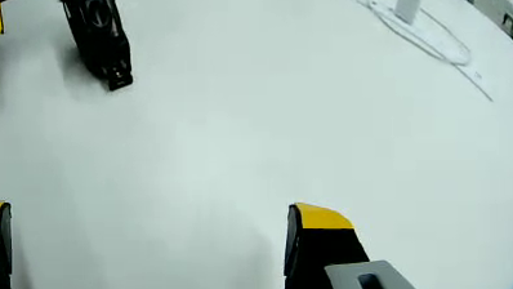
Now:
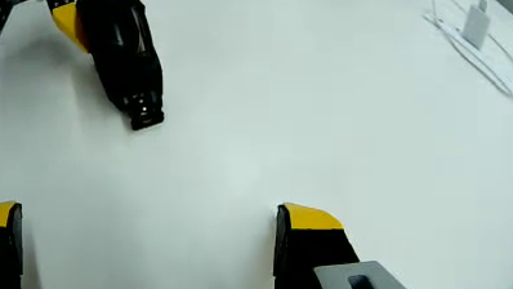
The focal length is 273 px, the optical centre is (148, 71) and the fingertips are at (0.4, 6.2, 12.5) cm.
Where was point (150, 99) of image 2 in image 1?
[121, 66]
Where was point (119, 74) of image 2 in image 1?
[98, 49]
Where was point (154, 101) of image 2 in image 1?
[125, 69]
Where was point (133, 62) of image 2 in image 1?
[109, 40]
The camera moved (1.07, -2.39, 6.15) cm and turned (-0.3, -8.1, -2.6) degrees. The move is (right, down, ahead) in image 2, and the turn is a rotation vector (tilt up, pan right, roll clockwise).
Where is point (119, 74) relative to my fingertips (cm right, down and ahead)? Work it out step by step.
Match in image 1: (98, 49)
Lens distortion: small
Corrected for the turn = (98, 49) rotated by (0.3, 8.1, 2.6) degrees = (138, 47)
Shift in y = 47 − 74 = -27 px
Pixels from centre = 47 − 71 = -24 px
Depth = (focal length × move down − pixels from centre × move ahead) / shift = (273 × (-2.39) − (-24) × 6.15) / (-27) = (-652.47 − (-147.6)) / (-27) = -504.87 / (-27) = 18.7 cm
Right of the camera = (x − centre x) × depth / focal length = (119 − 148) × 18.7 / 273 = -2.0 cm
Down from the camera = (y − centre y) × depth / focal length = (74 − 71) × 18.7 / 273 = 0.2 cm
From the fingertips = (right, down, depth) − fingertips = (-2.0, 0.2, 18.7) − (0.4, 6.2, 12.5) = (-2.4, -6.0, 6.2) cm
Would closing now pinch that exact spot? no
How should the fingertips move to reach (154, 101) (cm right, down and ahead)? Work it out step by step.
Match in image 1: (125, 69)
Lens distortion: small
Corrected for the turn = (125, 69) rotated by (0.3, 8.1, 2.6) degrees = (164, 67)
Shift in y = 67 − 101 = -34 px
Pixels from centre = 67 − 71 = -4 px
Depth = (focal length × move down − pixels from centre × move ahead) / shift = (273 × (-2.39) − (-4) × 6.15) / (-34) = (-652.47 − (-24.6)) / (-34) = -627.87 / (-34) = 18.5 cm
Right of the camera = (x − centre x) × depth / focal length = (154 − 148) × 18.5 / 273 = 0.4 cm
Down from the camera = (y − centre y) × depth / focal length = (101 − 71) × 18.5 / 273 = 2.0 cm
From the fingertips = (right, down, depth) − fingertips = (0.4, 2.0, 18.5) − (0.4, 6.2, 12.5) = (0.0, -4.2, 6.0) cm
Would closing now pinch that exact spot? no
